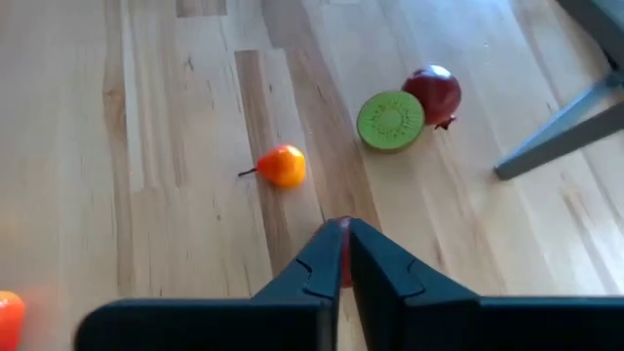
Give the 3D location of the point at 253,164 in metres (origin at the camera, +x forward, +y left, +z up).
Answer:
(0.245, 0.050, 0.009)

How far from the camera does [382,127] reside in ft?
0.792

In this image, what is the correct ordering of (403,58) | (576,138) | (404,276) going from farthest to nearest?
(403,58)
(576,138)
(404,276)

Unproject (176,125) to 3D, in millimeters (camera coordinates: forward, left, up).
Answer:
(243, 109, 39)

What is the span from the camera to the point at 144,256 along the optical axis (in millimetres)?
211

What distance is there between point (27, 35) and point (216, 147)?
0.567 feet

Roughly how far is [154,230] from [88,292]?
0.171ft

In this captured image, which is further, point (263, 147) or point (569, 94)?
point (569, 94)

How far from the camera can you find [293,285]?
62 millimetres

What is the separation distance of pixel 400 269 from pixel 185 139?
0.215 metres

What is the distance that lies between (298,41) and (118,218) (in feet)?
0.681

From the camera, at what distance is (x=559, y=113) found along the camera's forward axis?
12.46 inches

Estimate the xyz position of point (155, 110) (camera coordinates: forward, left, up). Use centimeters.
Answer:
(24.4, 12.7, 5.1)

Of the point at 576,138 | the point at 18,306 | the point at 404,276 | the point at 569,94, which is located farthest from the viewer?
the point at 569,94

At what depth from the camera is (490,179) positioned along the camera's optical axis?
0.916ft

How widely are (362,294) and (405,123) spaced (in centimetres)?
17.8

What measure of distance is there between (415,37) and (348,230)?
0.285 m

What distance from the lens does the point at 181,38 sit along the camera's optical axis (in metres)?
0.268

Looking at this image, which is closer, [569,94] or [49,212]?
[49,212]

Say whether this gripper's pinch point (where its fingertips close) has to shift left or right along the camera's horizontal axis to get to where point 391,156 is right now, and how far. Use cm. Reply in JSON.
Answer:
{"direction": "right", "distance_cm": 5.1}

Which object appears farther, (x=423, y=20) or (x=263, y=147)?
(x=423, y=20)

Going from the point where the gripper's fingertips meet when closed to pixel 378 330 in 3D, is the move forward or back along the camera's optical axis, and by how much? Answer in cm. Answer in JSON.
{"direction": "back", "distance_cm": 3.7}

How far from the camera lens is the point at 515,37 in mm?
343

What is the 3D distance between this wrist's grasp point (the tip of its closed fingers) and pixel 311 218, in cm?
13.2

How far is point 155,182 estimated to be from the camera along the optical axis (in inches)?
8.93

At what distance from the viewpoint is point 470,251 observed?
0.254 meters

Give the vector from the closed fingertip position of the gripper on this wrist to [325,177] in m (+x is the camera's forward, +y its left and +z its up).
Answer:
(0.142, 0.005, 0.017)
